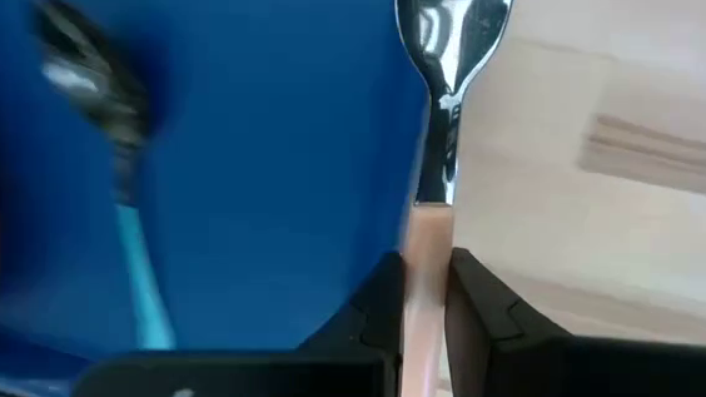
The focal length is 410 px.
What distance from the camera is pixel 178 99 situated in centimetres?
18.7

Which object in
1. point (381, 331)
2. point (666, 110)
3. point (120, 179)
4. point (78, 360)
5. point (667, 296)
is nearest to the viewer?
point (381, 331)

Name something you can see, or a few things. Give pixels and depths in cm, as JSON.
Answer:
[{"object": "small silver-tined fork", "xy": [442, 48], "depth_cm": 8.3}]

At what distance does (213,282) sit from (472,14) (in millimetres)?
196

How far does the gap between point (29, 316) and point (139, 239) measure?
0.113m

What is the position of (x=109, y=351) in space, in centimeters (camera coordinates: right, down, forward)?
(-15.6, 9.8, 26.5)

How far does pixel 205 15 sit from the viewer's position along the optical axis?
0.555 ft

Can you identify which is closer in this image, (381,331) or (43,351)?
(381,331)

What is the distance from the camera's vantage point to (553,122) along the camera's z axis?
0.529 feet

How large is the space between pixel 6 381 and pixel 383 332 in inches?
12.29

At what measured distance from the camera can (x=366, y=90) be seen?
6.67 inches

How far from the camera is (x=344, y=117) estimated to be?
0.176 m

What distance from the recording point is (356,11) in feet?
0.519

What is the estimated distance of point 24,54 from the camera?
0.190 meters

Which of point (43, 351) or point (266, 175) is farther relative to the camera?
point (43, 351)

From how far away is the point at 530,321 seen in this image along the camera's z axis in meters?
0.066

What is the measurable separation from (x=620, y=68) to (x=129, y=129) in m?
0.209

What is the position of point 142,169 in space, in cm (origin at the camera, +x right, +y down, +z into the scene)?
(-10.4, -1.4, 20.5)
